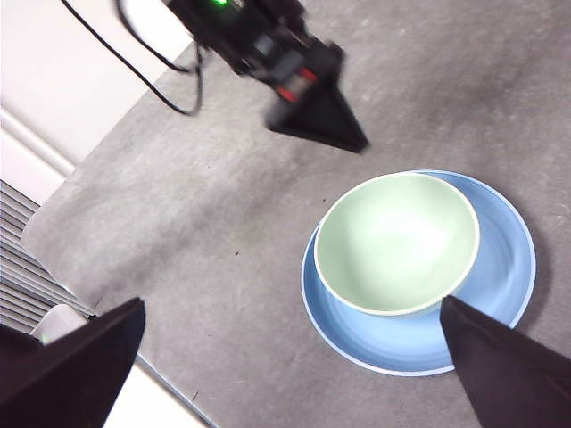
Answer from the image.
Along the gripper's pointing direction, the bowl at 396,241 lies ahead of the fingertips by 25.5cm.
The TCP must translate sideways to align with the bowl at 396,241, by 10.2cm right.
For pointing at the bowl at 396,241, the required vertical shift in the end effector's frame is down.
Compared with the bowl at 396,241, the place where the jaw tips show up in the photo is lower.
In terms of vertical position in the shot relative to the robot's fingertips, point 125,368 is further down.
